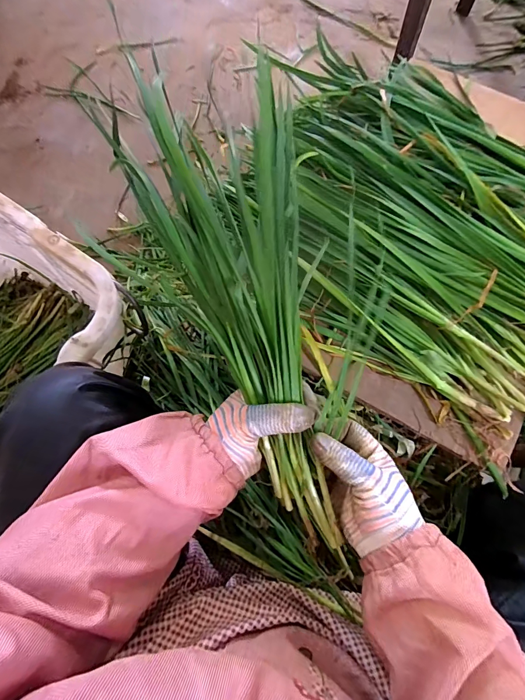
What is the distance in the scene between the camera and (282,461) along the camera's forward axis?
0.326 m

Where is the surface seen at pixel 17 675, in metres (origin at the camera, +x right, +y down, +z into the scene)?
(-0.135, 0.180, 0.198)

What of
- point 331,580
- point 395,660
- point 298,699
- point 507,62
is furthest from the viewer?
point 507,62

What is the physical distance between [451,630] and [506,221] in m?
0.402

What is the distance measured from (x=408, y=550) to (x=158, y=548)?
19.6cm

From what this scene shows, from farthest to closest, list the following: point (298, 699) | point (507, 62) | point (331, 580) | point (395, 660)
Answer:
point (507, 62) > point (331, 580) > point (395, 660) > point (298, 699)

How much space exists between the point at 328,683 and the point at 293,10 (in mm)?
1592

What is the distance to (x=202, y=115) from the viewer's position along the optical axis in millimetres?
1001

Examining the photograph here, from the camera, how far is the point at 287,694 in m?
0.230

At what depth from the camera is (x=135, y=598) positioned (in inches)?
10.78

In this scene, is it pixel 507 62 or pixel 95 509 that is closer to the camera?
pixel 95 509

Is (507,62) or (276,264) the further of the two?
(507,62)

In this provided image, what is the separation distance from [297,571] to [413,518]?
0.189 metres

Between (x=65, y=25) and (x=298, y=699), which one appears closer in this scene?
(x=298, y=699)

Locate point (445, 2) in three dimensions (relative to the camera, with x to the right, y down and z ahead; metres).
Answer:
(0.582, -1.104, 1.135)

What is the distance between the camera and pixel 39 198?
960 millimetres

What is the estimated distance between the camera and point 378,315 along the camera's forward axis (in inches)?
16.18

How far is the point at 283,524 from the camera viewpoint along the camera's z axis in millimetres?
410

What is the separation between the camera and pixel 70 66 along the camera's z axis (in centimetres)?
111.6

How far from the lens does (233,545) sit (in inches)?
16.62

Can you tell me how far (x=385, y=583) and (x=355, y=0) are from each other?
1.598 m

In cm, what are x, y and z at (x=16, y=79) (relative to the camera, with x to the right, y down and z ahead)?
(-75.1, -82.6, 109.4)

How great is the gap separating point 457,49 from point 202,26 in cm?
80.0
